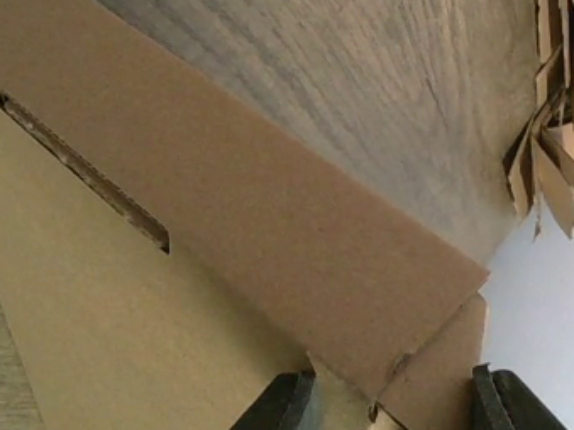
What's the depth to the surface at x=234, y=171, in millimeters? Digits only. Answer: 115
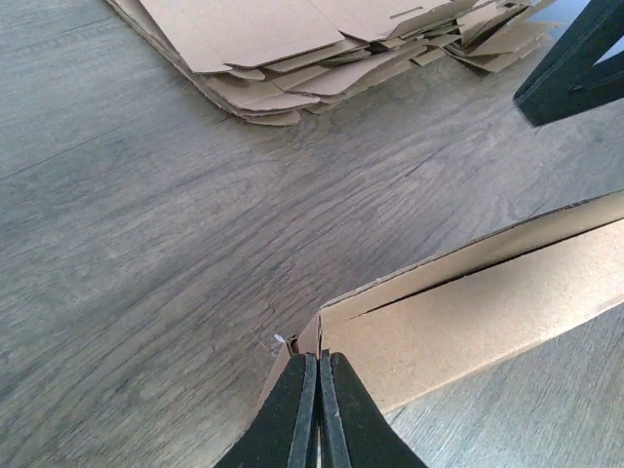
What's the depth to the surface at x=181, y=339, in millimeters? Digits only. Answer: 233
